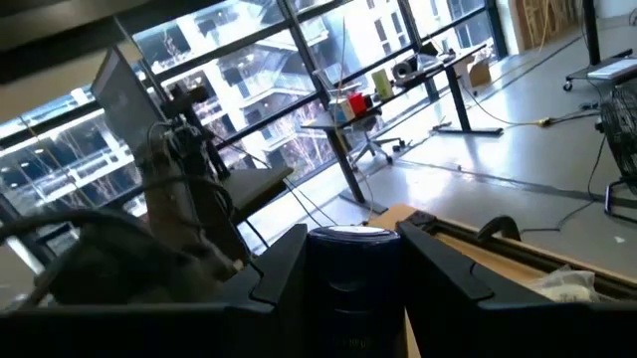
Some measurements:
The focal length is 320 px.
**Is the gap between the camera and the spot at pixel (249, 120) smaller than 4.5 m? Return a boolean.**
True

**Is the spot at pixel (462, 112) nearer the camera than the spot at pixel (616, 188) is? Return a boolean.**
False

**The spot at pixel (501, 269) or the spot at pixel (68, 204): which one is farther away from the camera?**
spot at pixel (68, 204)

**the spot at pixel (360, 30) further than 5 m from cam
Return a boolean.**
False

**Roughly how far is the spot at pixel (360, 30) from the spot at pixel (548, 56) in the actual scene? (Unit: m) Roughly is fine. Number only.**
2.5

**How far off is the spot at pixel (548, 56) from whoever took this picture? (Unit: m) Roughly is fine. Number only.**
4.2

